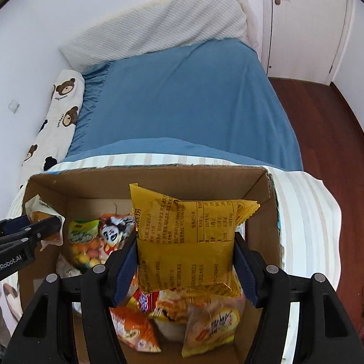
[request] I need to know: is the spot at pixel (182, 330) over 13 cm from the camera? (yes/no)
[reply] Yes
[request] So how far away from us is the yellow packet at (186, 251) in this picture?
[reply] 9.5 cm
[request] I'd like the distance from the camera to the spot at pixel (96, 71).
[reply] 109.1 cm
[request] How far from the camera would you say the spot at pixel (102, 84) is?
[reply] 101.8 cm
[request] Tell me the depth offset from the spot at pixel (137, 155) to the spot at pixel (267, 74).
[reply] 98.4 cm
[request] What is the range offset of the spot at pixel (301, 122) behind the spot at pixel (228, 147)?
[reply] 46.6 cm
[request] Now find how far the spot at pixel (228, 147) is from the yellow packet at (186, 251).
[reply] 58.8 cm
